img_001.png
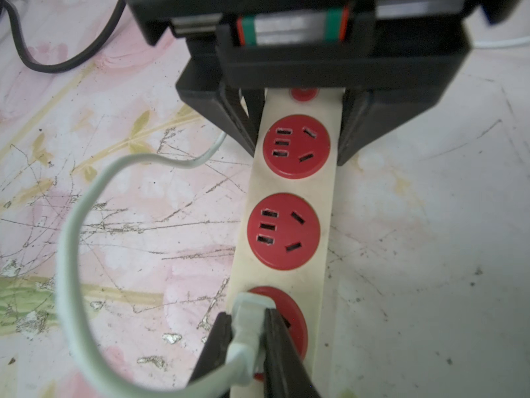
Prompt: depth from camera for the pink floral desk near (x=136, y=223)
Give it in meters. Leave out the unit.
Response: 0.168

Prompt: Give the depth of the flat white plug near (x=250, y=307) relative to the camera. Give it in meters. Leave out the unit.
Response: 0.094

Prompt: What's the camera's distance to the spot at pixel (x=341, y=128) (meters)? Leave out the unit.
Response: 0.136

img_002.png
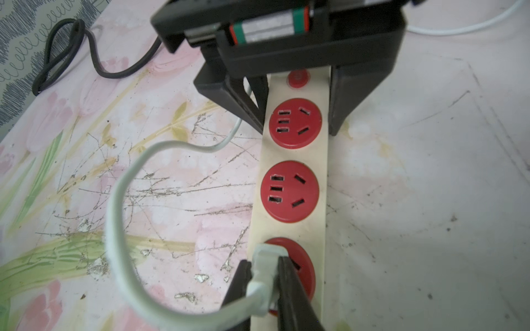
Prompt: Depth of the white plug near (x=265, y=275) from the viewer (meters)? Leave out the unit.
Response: 0.079

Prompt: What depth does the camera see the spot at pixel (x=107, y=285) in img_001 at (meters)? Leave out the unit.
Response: 0.158

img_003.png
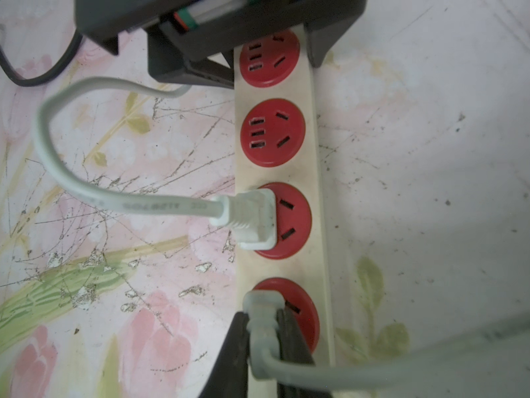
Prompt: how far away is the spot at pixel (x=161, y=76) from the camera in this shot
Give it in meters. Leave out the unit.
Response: 0.104

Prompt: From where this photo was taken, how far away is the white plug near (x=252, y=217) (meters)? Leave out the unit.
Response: 0.096

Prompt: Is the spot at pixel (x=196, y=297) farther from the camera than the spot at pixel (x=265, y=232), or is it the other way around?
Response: spot at pixel (x=196, y=297)

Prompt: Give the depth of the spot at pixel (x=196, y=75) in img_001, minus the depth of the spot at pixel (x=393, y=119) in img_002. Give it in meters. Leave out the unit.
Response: -0.054

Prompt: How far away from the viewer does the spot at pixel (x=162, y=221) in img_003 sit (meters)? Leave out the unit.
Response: 0.179

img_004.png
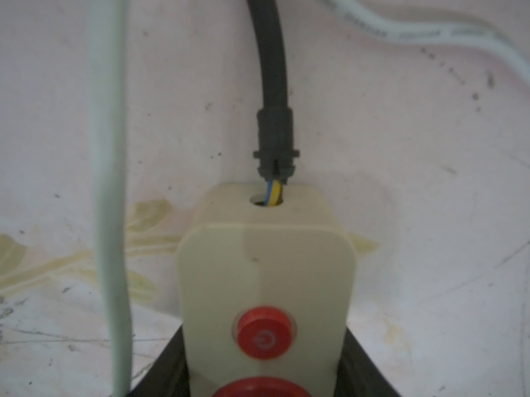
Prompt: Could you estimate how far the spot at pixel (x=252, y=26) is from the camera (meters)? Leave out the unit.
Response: 0.065

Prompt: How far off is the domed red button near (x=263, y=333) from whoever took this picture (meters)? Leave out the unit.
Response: 0.067

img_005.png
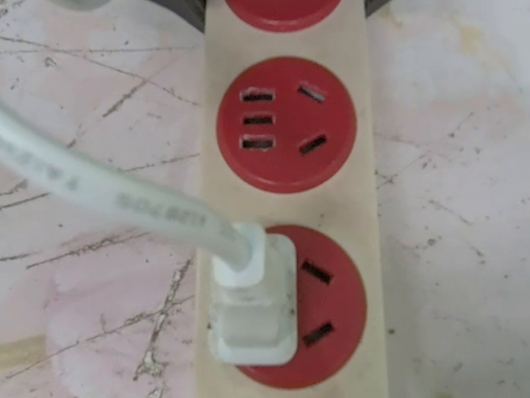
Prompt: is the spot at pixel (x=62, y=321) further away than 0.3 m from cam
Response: no

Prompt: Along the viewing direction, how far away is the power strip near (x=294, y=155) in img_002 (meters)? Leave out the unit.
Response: 0.128

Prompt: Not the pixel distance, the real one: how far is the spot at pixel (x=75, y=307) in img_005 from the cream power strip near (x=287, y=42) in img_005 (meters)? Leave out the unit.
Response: 0.101

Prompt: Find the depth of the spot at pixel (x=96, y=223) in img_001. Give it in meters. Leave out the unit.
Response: 0.173

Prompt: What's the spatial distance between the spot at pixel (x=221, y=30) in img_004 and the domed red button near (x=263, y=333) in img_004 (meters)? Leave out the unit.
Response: 0.085

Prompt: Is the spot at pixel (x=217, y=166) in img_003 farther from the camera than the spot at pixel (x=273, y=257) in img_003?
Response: yes

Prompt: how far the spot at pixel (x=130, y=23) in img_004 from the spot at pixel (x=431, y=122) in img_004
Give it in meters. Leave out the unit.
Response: 0.101

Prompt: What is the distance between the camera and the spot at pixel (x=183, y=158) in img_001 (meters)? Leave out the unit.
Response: 0.179

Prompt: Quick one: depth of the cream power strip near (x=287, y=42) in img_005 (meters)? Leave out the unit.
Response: 0.146

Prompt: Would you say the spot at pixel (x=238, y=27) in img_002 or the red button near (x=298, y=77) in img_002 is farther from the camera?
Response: red button near (x=298, y=77) in img_002

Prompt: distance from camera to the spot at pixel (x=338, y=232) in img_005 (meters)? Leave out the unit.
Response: 0.127

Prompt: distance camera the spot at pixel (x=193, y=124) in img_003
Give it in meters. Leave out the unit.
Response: 0.185

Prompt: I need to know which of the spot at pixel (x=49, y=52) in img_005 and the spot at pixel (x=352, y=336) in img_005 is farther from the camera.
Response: spot at pixel (x=49, y=52) in img_005

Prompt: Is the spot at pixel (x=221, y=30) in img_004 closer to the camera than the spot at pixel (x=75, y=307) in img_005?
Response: yes

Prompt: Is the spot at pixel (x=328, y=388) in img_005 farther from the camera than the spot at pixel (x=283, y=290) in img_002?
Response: yes

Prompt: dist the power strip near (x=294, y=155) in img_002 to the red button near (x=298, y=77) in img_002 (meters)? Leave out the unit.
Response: 0.059

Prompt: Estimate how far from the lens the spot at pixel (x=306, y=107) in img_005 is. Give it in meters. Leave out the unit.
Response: 0.137

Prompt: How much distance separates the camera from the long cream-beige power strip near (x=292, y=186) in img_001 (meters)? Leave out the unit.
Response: 0.127

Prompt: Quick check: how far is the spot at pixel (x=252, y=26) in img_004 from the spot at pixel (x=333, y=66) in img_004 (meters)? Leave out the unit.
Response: 0.027

